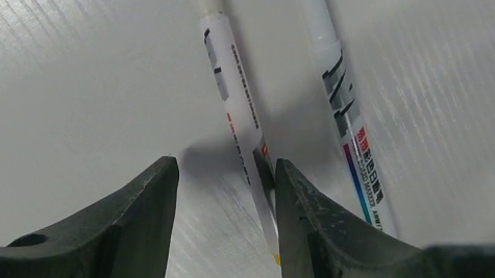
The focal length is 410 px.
the white pen at (325, 44) left-right relation to gripper: right
the white pen at (325, 44) forward offset from fingertips along the approach axis (centimeters): 2.4
